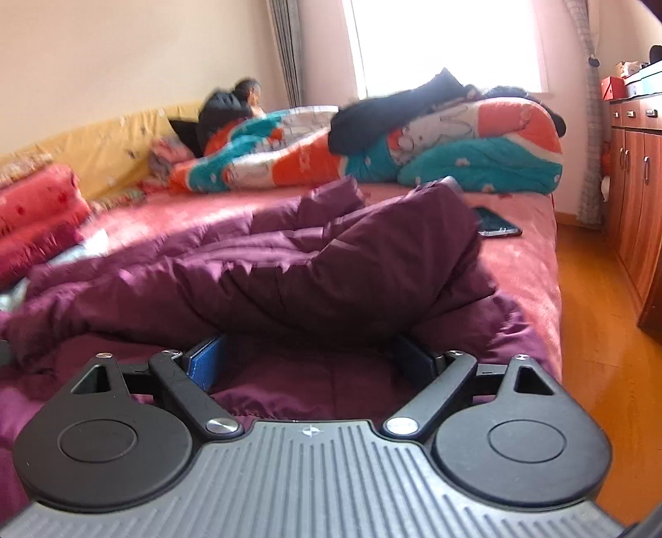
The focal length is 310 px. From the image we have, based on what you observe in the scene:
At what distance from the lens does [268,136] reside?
40.00 inches

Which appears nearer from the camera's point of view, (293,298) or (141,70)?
(293,298)

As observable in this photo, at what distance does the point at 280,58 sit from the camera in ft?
6.751

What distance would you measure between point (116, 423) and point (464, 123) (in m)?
0.746

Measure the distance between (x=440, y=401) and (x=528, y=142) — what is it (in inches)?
26.13

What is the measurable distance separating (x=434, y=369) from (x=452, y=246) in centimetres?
5.4

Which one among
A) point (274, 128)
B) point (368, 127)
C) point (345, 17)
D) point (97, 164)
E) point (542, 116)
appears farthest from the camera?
point (345, 17)

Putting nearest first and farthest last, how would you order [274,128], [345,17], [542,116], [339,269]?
1. [339,269]
2. [542,116]
3. [274,128]
4. [345,17]

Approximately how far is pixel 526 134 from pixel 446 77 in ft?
0.823

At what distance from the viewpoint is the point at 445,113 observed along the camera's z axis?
2.002 ft

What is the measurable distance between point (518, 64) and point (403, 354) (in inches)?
83.71

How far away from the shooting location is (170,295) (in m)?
0.142

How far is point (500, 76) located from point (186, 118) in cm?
205.0

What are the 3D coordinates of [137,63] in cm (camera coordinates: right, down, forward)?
(-118.2, -131.1, 132.4)

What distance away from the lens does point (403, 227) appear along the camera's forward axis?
4.80 inches

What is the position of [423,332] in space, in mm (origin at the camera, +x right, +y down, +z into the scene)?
(43, 27, 129)

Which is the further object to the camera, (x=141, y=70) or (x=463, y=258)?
(x=141, y=70)

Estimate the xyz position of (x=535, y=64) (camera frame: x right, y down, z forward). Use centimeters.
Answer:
(129.4, -127.6, 122.7)

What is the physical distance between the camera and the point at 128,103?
138.0 centimetres

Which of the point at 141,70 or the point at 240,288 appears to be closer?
the point at 240,288

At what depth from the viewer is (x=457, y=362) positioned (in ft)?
0.280

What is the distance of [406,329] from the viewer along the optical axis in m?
0.131

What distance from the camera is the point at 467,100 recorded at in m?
0.613
